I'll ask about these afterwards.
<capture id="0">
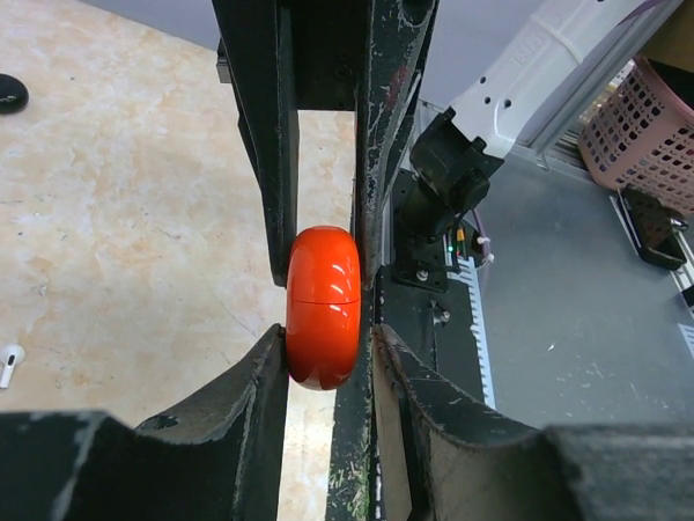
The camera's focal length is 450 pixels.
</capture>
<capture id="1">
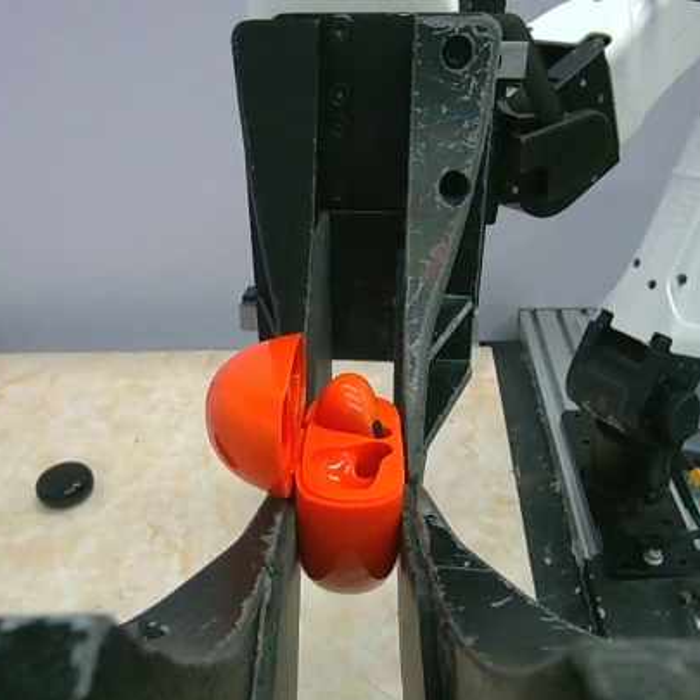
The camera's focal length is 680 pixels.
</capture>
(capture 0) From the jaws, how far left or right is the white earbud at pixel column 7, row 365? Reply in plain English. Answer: It comes to 235 mm to the left.
